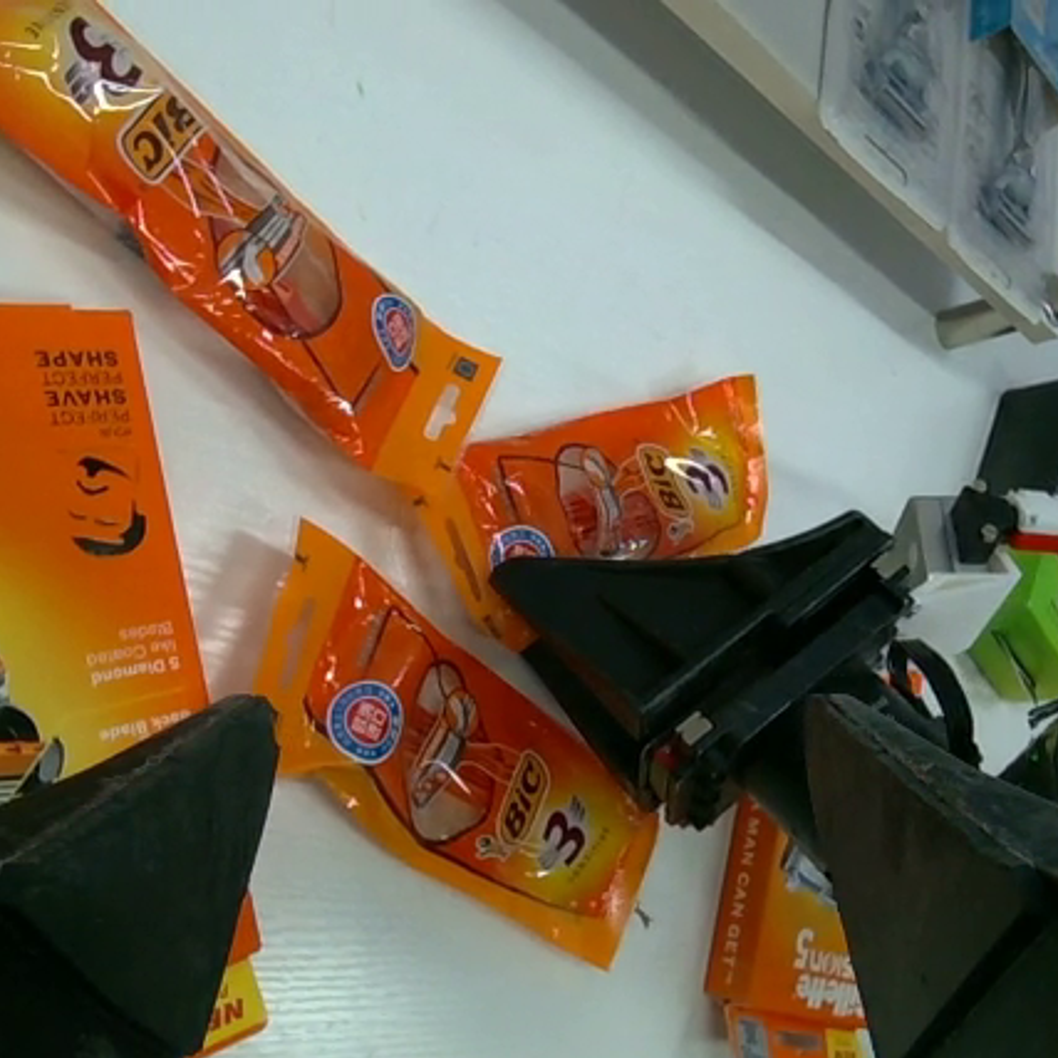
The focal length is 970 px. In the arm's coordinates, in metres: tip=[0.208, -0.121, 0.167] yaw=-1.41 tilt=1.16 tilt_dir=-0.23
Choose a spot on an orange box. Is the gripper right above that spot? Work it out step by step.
Orange box: at (781, 977)
Where the gripper would land: (175, 722)
Error right in the picture ≈ 0.250 m
Error up in the picture ≈ -0.108 m
Picture right, in the arm's axes = (cos(yaw), sin(yaw)) = (cos(-1.41), sin(-1.41)) = (0.160, -0.987)
Picture up, in the arm's axes = (-sin(yaw), cos(yaw)) = (0.987, 0.160)
Move = error right · picture right + error up · picture up = 0.250 · (0.160, -0.987) + (-0.108) · (0.987, 0.160) = (-0.067, -0.264) m
New position = tip + move = (0.208, -0.121) + (-0.067, -0.264) = (0.141, -0.385) m
Length of the move = √((-0.067)² + (-0.264)²) = 0.272 m
Lined up (within 0.02 m)? 0.272 ≥ 0.02, so no
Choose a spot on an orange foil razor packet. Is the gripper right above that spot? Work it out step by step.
Orange foil razor packet: at (452, 766)
Where the gripper would land: (175, 722)
Error right in the picture ≈ 0.086 m
Error up in the picture ≈ -0.015 m
Picture right, in the arm's axes = (cos(yaw), sin(yaw)) = (cos(-1.41), sin(-1.41)) = (0.160, -0.987)
Picture up, in the arm's axes = (-sin(yaw), cos(yaw)) = (0.987, 0.160)
Move = error right · picture right + error up · picture up = 0.086 · (0.160, -0.987) + (-0.015) · (0.987, 0.160) = (-0.001, -0.087) m
New position = tip + move = (0.208, -0.121) + (-0.001, -0.087) = (0.207, -0.208) m
Length of the move = √((-0.001)² + (-0.087)²) = 0.087 m
Lined up (within 0.02 m)? 0.087 ≥ 0.02, so no
